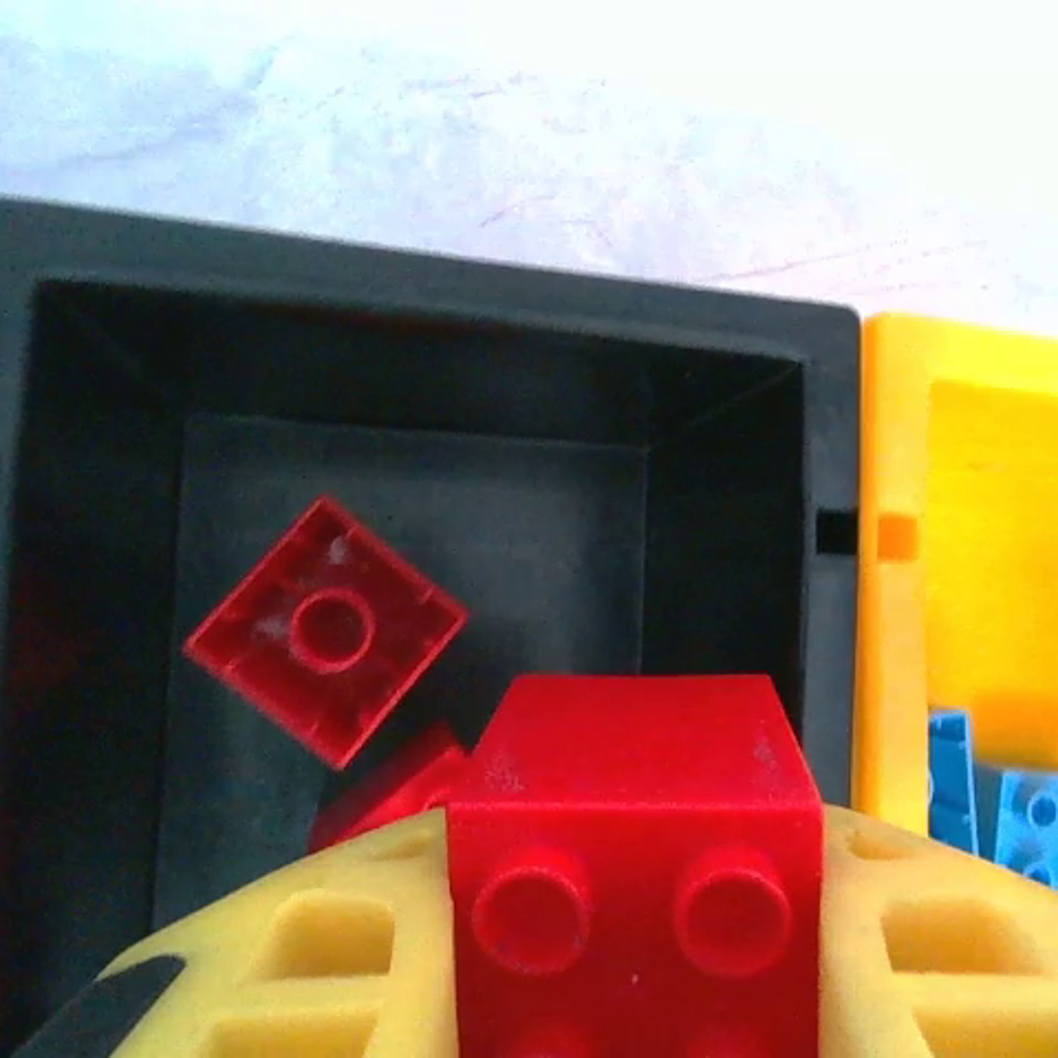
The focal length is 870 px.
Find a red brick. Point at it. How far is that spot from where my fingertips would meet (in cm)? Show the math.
Where the fingertips would meet: at (638, 859), depth ~ 9.3 cm
Red brick: at (627, 772), depth ~ 7.4 cm
Forward = object depth - fingertip depth = 7.4 - 9.3 = -1.9 cm
Right of the fingertips ~ -0.1 cm
Down from the fingertips ~ -1.5 cm
Distance = sqrt(forward**2 + right**2 + down**2) = sqrt((-1.9)**2 + (-0.1)**2 + (-1.5)**2) = 2.4 cm
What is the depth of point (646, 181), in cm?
20.6
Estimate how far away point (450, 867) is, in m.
0.07
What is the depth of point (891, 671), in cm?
12.5
